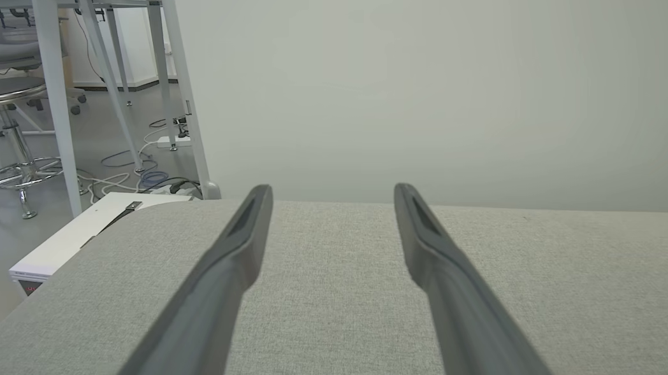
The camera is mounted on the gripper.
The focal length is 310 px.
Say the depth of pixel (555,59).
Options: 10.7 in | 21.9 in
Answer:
21.9 in
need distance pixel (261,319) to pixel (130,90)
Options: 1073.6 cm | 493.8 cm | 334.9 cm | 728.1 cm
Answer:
334.9 cm
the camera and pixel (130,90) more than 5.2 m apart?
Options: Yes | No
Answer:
No
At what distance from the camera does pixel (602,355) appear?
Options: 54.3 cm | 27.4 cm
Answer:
27.4 cm
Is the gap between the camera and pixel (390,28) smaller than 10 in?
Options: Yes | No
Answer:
No
